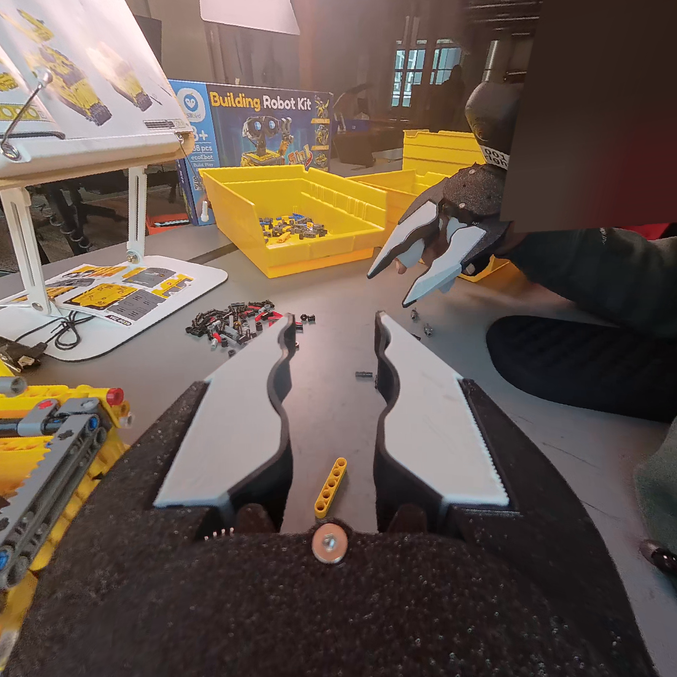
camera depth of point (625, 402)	10.1 in.
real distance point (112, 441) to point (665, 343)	20.1 in.
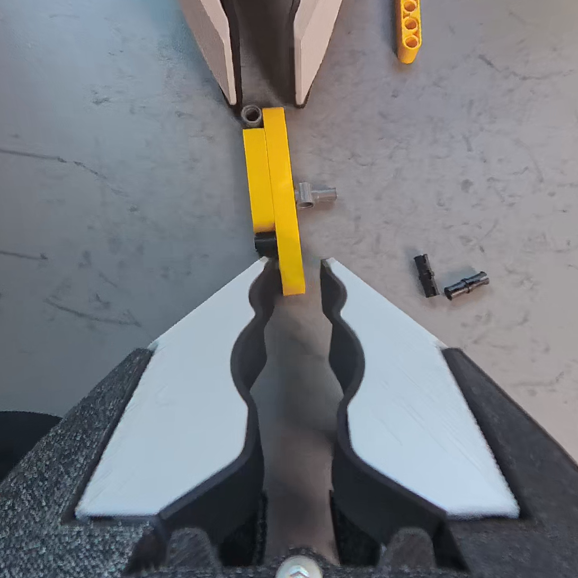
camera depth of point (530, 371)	6.0 in.
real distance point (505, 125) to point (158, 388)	6.6 in.
